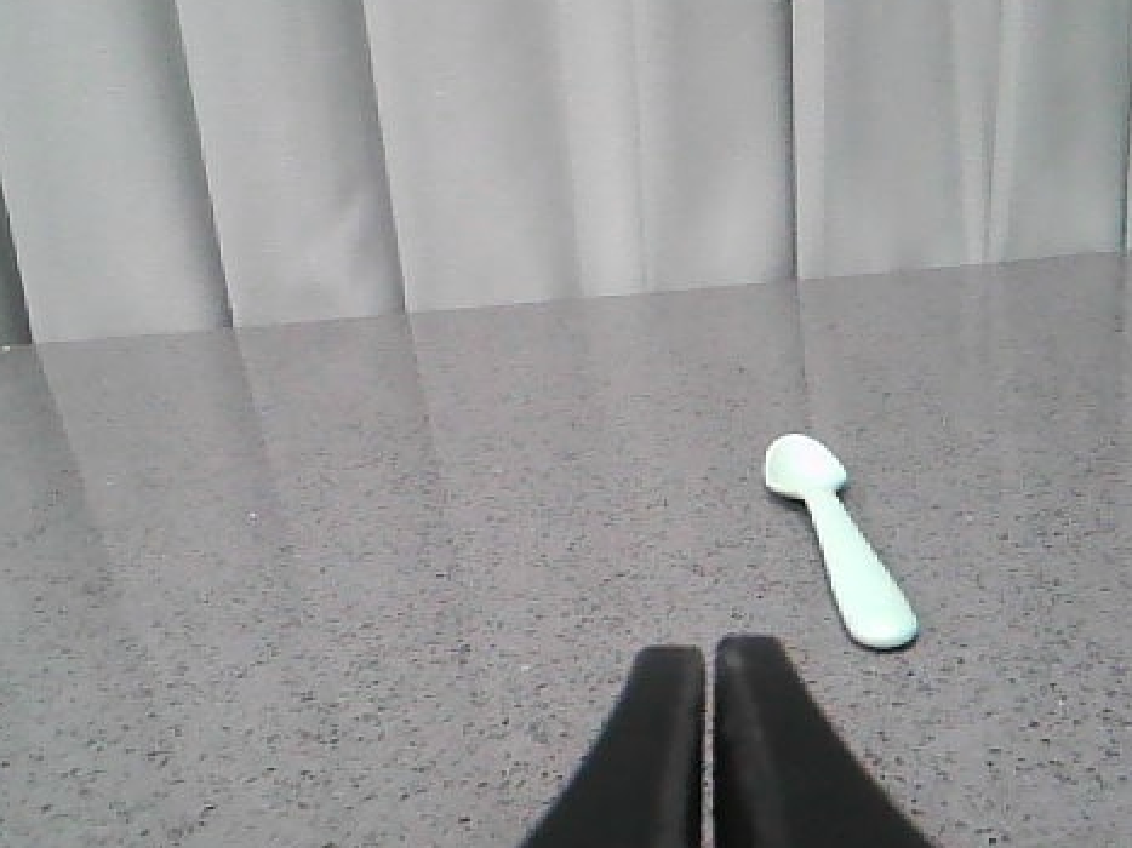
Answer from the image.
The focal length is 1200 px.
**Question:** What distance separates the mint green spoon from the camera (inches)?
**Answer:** Roughly 15.0 inches from the viewpoint.

